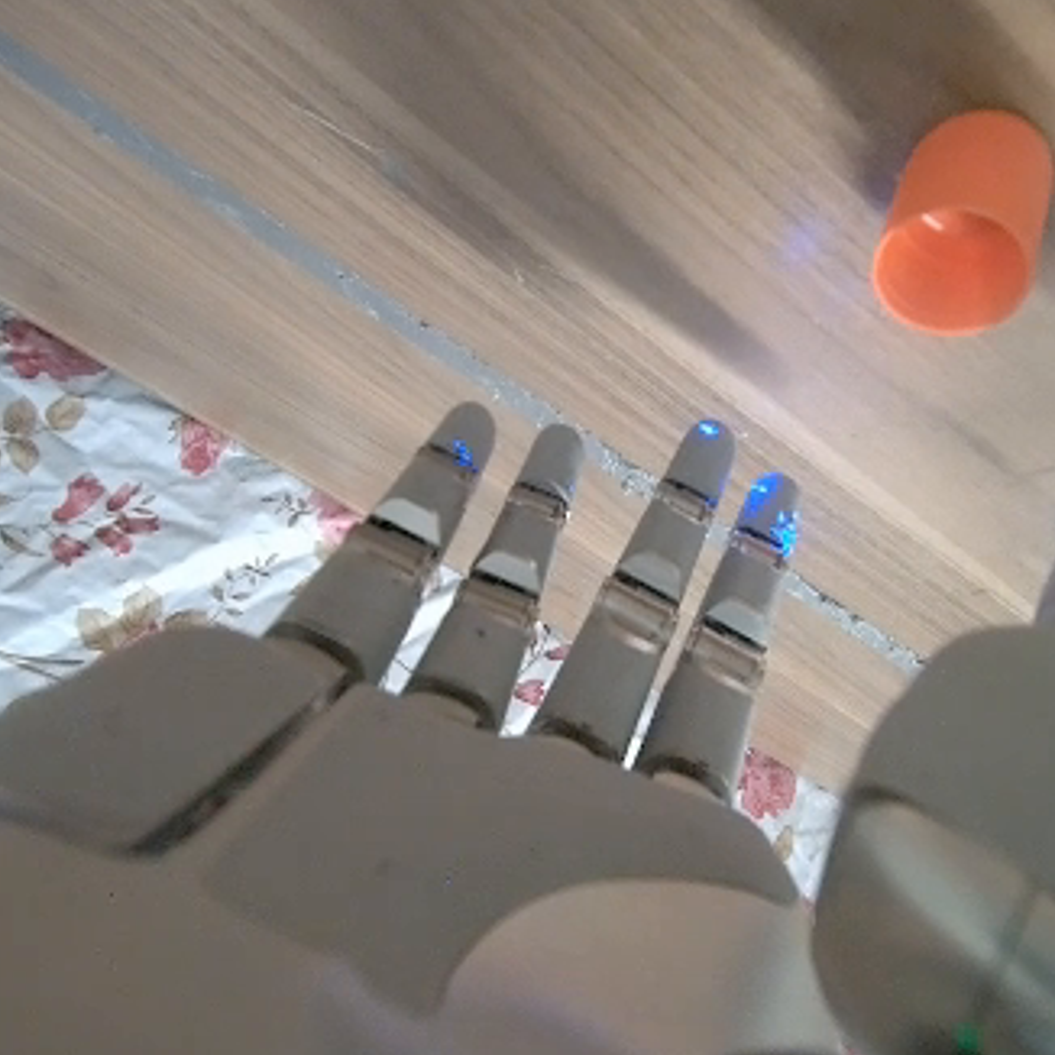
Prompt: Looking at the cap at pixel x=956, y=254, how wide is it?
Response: around 2.5 cm

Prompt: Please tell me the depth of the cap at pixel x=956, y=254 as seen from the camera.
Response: around 12.9 cm

